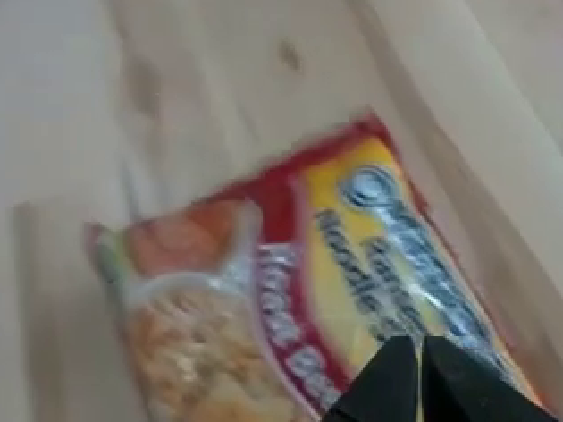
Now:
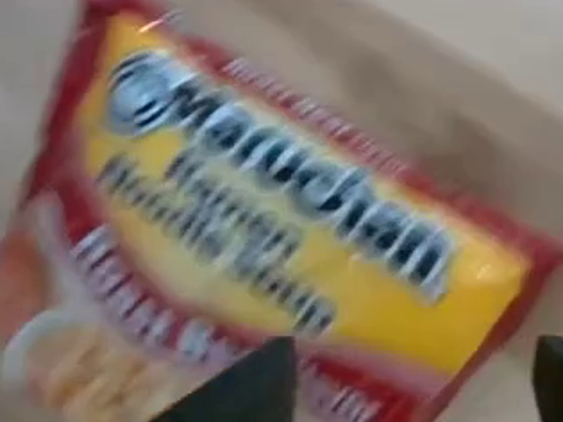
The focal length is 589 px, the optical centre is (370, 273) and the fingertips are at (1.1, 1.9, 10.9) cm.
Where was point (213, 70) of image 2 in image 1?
[416, 204]
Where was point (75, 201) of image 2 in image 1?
[286, 219]
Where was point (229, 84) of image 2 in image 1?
[423, 219]
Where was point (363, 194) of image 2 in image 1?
[483, 342]
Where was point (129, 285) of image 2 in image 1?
[284, 293]
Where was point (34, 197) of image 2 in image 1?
[231, 200]
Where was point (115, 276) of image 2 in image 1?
[277, 281]
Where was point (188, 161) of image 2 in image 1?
[381, 243]
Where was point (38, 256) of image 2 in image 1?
[226, 234]
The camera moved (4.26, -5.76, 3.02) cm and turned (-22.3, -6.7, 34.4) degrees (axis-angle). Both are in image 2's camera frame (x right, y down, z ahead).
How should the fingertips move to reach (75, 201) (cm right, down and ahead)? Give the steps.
Same point in image 1: (286, 219)
Lens distortion: small
Without the rotation = (286, 219) rotated by (22.3, 6.7, -34.4) degrees = (259, 28)
Shift in x = 259 - 75 = 184 px
Pixels from centre = 259 - 370 = -111 px
Depth = (focal length · move right - pixels from centre · move ahead) / shift = (589 · 4.26 - (-111) · 3.02) / 184 = (2509.14 - (-335.22)) / 184 = 2844.36 / 184 = 15.5 cm
Right of the camera = (x - centre x) · depth / focal length = (75 - 370) · 15.5 / 589 = -7.8 cm
Down from the camera = (y - centre y) · depth / focal length = (201 - 273) · 15.5 / 589 = -1.9 cm
From the fingertips = (right, down, depth) - fingertips = (-7.8, -1.9, 15.5) - (1.1, 1.9, 10.9) = (-8.9, -3.8, 4.6) cm
Between the fingers? no
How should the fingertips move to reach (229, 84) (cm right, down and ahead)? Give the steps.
Same point in image 1: (423, 219)
Lens distortion: small
Without the rotation = (423, 219) rotated by (22.3, 6.7, -34.4) degrees = (381, -69)
Shift in y = -69 - 84 = -153 px
Pixels from centre = -69 - 273 = -342 px
Depth = (focal length · move down - pixels from centre · move ahead) / shift = (589 · (-5.76) - (-342) · 3.02) / (-153) = (-3392.64 - (-1032.84)) / (-153) = -2359.8 / (-153) = 15.4 cm
Right of the camera = (x - centre x) · depth / focal length = (229 - 370) · 15.4 / 589 = -3.7 cm
Down from the camera = (y - centre y) · depth / focal length = (84 - 273) · 15.4 / 589 = -4.9 cm
From the fingertips = (right, down, depth) - fingertips = (-3.7, -4.9, 15.4) - (1.1, 1.9, 10.9) = (-4.8, -6.8, 4.5) cm
Between the fingers? no
